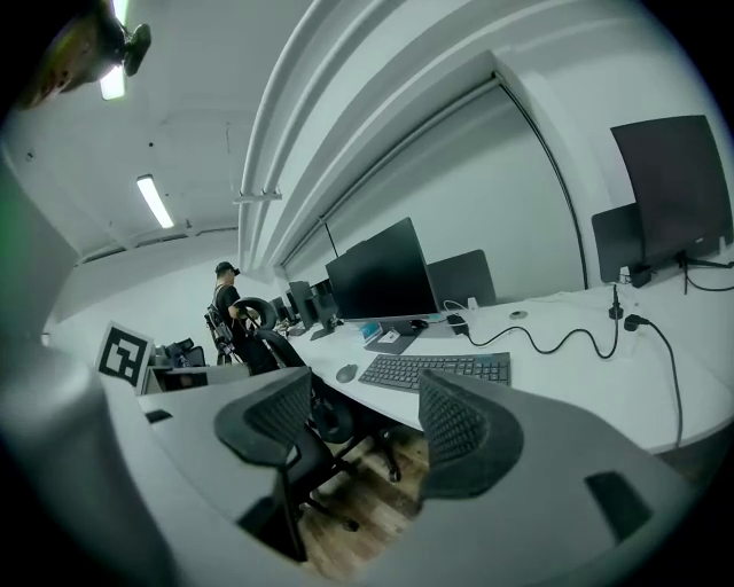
### Is it the case that pixel (410,135) lies farther from the camera than the mouse located at (346,372)? (Y/N)
Y

### Is it the case that pixel (493,326) lies farther from the camera than pixel (501,364)? (Y/N)
Y

### Is it the case that pixel (387,257) lies farther from the camera than pixel (403,436)? (Y/N)
N

### Is it the case that pixel (310,137) lies farther from the camera than pixel (407,372)? (Y/N)
Y

### Pixel (410,135) to the mouse located at (346,372), how far?
In the real scene, pixel (410,135) and the mouse located at (346,372) are separated by 127.4 centimetres, point to point.

